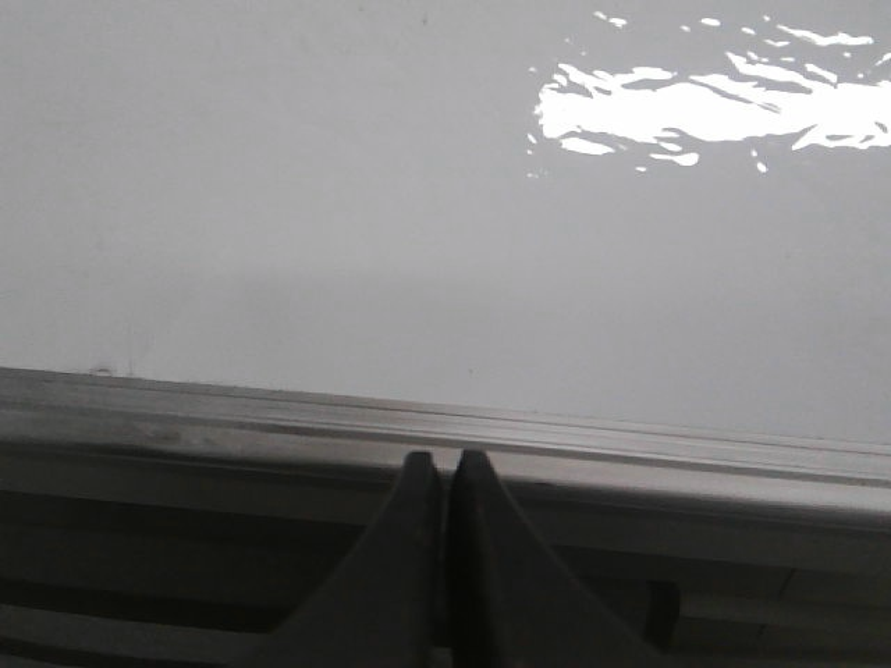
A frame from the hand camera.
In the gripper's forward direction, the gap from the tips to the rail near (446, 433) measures 0.063 metres.
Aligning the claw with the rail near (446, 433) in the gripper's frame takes 0.001 metres right and 0.025 metres down.
